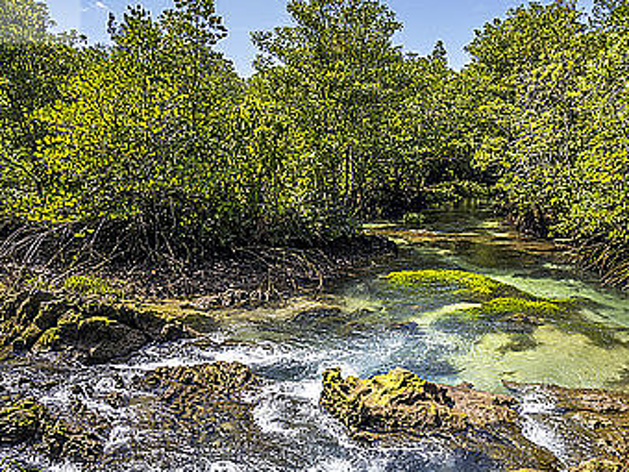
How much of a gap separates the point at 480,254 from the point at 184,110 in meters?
10.4

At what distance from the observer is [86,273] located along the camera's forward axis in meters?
13.0

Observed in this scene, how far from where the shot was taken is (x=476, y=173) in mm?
35424

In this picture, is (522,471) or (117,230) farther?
(117,230)

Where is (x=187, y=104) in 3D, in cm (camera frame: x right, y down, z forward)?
(-316, -329, 1374)

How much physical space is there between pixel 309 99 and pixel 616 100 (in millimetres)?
10549

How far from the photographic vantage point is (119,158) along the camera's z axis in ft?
43.6

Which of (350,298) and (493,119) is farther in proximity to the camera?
(493,119)

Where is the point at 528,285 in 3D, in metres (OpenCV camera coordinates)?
(5.57, 1.30, 12.91)

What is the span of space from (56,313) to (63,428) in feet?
12.1

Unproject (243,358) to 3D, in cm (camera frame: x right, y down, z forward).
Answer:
(-115, 203, 850)

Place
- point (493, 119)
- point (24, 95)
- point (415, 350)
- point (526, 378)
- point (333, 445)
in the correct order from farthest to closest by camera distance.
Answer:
point (493, 119) > point (24, 95) > point (415, 350) > point (526, 378) > point (333, 445)

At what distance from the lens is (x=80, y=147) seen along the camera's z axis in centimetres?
1296

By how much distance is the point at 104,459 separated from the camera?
548cm

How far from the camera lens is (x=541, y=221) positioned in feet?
66.9

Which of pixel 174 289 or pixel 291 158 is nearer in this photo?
pixel 174 289

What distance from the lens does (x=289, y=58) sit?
22.2 meters

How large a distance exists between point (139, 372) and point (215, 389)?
138 cm

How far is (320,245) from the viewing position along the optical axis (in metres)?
16.4

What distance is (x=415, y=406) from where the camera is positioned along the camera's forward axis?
6.03 m

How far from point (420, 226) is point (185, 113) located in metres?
13.7

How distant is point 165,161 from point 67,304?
517cm

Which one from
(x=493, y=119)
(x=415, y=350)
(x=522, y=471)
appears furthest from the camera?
(x=493, y=119)
